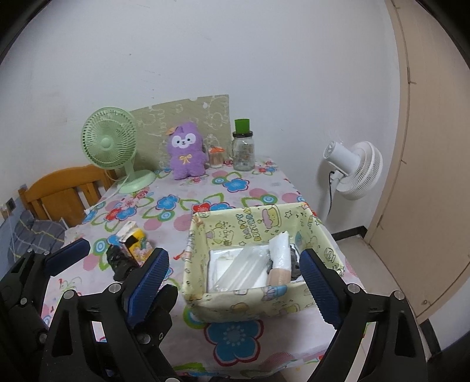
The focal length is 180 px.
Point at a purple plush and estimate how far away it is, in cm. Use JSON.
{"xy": [185, 151], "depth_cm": 61.4}
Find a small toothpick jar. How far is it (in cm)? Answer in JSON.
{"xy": [216, 157], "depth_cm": 67.8}
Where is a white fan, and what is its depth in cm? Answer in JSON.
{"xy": [355, 170], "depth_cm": 64.3}
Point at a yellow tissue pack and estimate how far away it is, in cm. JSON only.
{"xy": [134, 241], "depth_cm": 29.2}
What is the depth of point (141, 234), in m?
0.305
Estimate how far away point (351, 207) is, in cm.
105.4
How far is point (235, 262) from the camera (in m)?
0.279
